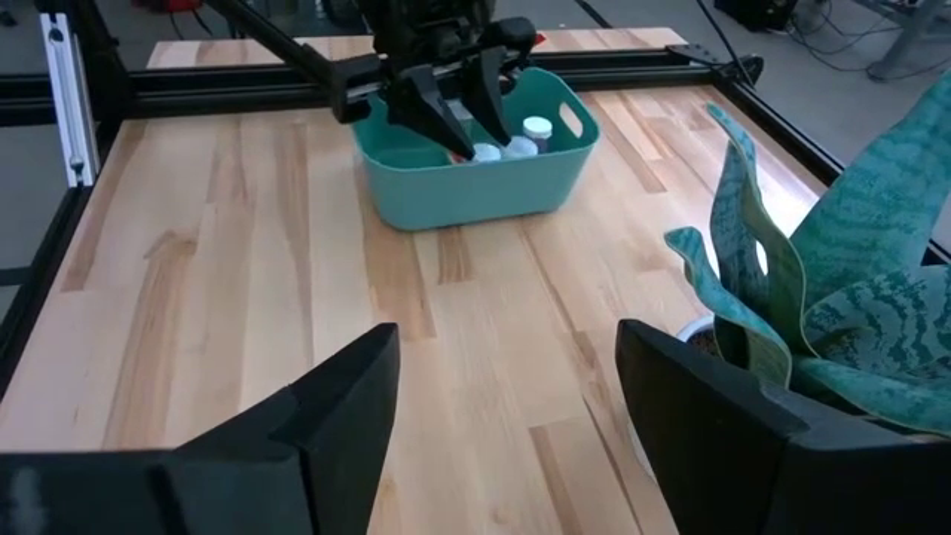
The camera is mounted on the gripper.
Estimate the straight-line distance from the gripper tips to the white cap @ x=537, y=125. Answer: 36.0 cm
